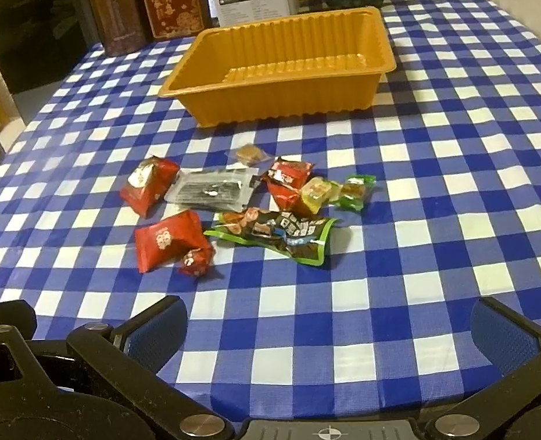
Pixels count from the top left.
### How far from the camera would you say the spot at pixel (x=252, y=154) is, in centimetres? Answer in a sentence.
In this image, the depth of the spot at pixel (x=252, y=154) is roughly 45.9 cm.

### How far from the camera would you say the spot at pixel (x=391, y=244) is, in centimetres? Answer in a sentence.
In this image, the depth of the spot at pixel (x=391, y=244) is roughly 34.6 cm.

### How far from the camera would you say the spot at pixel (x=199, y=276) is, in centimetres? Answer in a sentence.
In this image, the depth of the spot at pixel (x=199, y=276) is roughly 36.5 cm.

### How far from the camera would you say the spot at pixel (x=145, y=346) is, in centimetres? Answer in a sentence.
In this image, the depth of the spot at pixel (x=145, y=346) is roughly 10.2 cm.

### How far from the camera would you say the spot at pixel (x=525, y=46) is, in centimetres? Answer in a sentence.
In this image, the depth of the spot at pixel (x=525, y=46) is roughly 55.2 cm.

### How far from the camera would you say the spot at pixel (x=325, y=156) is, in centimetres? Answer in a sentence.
In this image, the depth of the spot at pixel (x=325, y=156) is roughly 44.9 cm.

